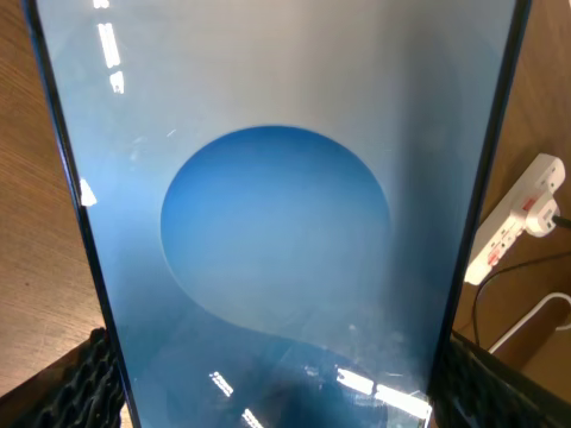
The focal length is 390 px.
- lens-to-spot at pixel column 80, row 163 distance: 7.4 cm.
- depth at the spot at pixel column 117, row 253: 8.2 cm.
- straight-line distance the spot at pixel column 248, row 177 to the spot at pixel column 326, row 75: 2.5 cm.
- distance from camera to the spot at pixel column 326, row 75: 7.1 cm.
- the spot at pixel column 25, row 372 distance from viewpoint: 32.6 cm.
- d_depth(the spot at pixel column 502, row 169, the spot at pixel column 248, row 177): 44.9 cm.
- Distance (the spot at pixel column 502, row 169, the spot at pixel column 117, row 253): 55.9 cm.
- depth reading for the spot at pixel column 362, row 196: 7.9 cm.
